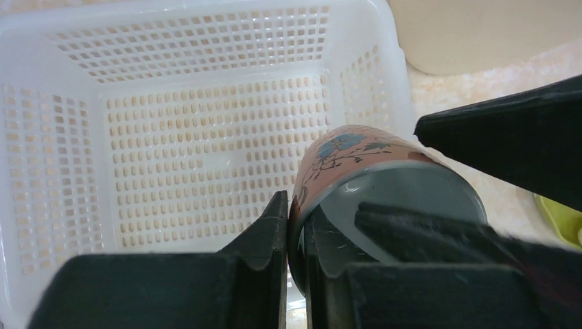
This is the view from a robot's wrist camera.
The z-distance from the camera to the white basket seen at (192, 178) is 13.3 inches.
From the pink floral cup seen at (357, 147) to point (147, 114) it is 11.6 inches.
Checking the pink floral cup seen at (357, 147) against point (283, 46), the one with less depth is the pink floral cup seen at (357, 147).
